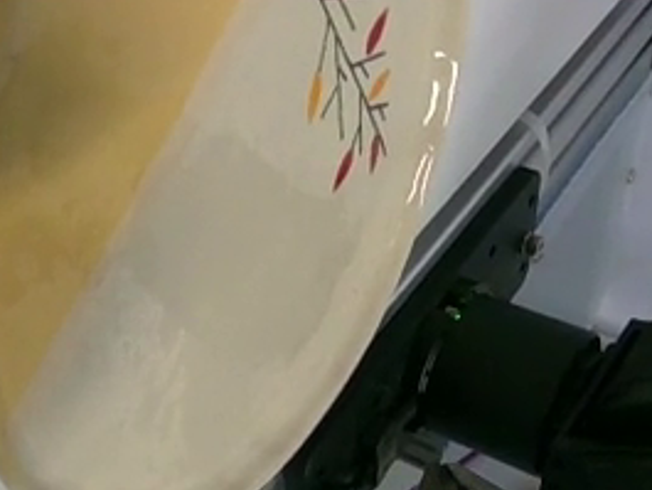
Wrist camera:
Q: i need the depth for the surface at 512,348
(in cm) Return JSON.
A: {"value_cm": 38.7}
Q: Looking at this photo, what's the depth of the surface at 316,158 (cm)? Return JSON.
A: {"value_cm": 28.2}
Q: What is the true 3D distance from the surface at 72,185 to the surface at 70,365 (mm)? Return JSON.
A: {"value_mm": 43}
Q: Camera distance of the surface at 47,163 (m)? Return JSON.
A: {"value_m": 0.188}
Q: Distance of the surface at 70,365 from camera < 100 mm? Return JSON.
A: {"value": false}
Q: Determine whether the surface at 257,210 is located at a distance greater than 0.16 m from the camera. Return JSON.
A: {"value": true}
